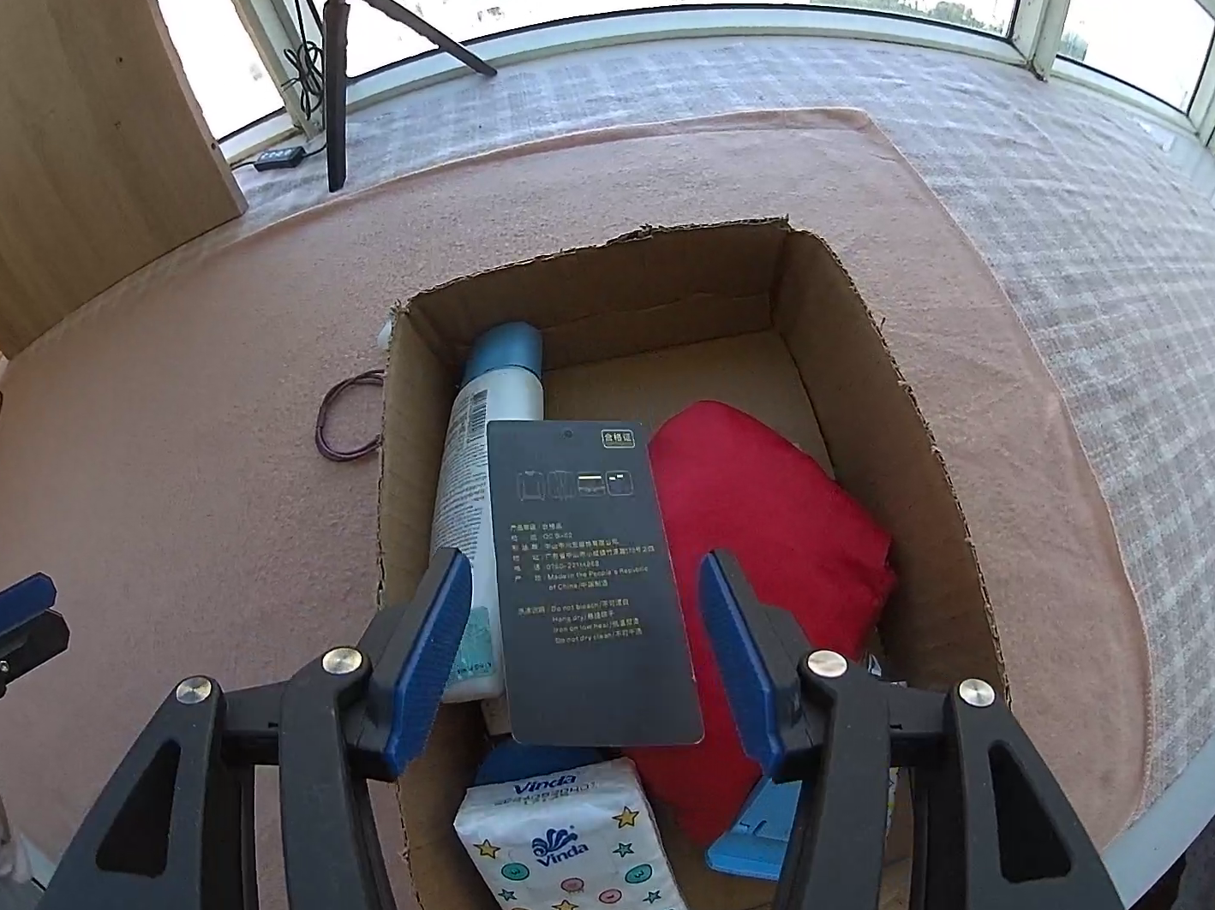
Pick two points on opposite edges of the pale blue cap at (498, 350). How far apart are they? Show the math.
Actual size: about 2.9 cm
Edges: (471, 351), (541, 350)
Size in the image = sqrt((541 - 471)^2 + (351 - 350)^2) = 70 px
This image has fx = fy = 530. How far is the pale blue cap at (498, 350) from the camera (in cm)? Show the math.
Distance = focal length * actual size / size in the image = 530 * 2.9 / 70 = 22.0 cm
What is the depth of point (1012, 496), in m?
0.182
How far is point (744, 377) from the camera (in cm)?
22.4
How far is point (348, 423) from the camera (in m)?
0.251
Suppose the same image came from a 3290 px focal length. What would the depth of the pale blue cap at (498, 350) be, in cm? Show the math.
Distance = focal length * actual size / size in the image = 3290 * 2.9 / 70 = 136.3 cm
